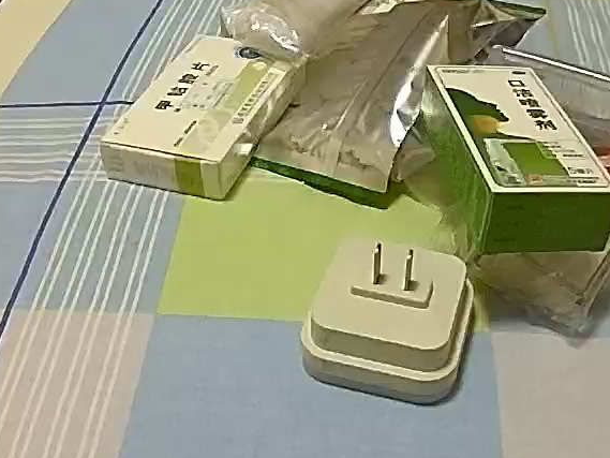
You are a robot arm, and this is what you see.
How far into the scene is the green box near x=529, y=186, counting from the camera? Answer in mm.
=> 295 millimetres
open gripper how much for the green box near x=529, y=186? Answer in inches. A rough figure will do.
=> 3 inches
